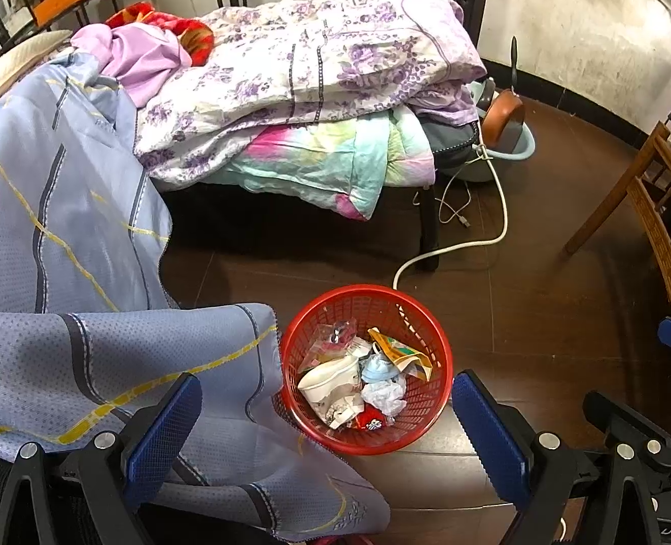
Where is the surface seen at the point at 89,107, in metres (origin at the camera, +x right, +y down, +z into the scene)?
(-0.325, -0.228, 0.275)

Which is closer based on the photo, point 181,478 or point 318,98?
point 181,478

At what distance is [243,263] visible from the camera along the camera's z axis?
622mm

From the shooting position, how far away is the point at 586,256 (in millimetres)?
644

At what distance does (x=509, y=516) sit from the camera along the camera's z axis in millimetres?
373

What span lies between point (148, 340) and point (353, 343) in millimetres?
323

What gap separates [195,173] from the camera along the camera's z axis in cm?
38.2

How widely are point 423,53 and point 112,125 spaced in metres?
0.411

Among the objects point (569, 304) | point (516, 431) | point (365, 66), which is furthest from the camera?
point (569, 304)

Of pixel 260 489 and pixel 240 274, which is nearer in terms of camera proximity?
pixel 260 489

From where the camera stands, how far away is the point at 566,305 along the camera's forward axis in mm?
572

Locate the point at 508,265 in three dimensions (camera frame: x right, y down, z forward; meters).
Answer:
(0.388, -0.020, 0.623)

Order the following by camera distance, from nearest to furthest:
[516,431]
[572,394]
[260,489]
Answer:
[516,431], [260,489], [572,394]

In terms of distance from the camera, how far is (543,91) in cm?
101.0

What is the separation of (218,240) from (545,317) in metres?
0.735

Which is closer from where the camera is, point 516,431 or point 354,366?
point 516,431

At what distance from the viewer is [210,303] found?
57.7 cm

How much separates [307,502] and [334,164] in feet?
1.123

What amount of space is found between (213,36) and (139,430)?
0.839m

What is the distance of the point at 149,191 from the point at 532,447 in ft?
1.462

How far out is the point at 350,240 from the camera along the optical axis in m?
0.649

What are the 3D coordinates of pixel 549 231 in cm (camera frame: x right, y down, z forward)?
(56.0, -11.3, 67.7)

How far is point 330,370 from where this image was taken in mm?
392
